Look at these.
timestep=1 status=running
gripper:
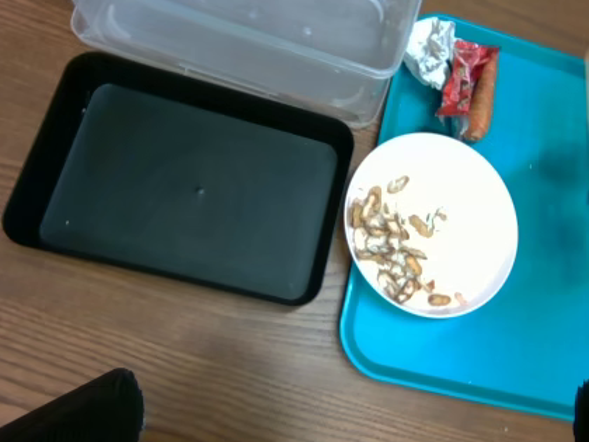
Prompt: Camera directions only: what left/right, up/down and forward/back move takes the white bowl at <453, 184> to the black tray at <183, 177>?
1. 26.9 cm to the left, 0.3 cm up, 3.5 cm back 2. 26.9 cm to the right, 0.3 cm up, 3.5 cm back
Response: 1. 26.9 cm to the left, 0.3 cm up, 3.5 cm back

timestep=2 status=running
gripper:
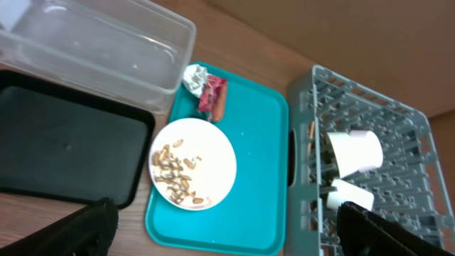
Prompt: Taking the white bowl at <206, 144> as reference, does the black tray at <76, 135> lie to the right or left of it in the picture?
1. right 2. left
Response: 2. left

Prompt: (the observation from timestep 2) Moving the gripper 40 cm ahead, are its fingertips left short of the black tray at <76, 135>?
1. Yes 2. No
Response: 2. No

